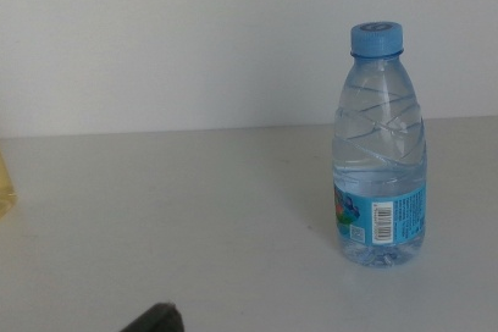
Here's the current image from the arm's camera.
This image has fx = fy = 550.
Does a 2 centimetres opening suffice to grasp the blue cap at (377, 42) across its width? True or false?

False

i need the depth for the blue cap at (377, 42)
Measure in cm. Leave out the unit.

32.2

